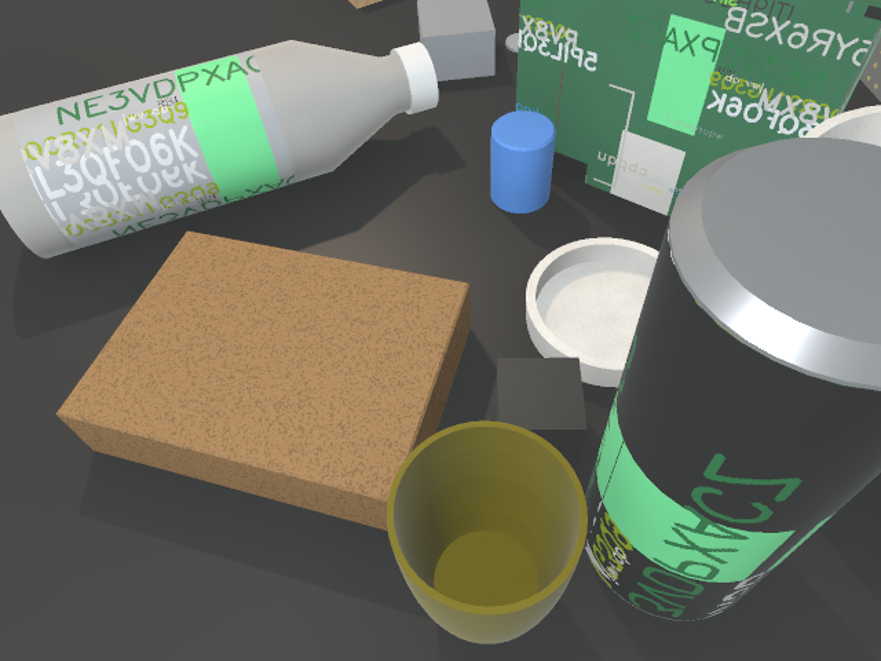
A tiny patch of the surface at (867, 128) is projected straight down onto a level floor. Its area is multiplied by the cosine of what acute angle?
83 degrees.
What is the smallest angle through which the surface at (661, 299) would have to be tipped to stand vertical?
0 degrees.
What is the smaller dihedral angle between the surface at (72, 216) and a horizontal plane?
87 degrees.
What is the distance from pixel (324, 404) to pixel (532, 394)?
6.7 centimetres.
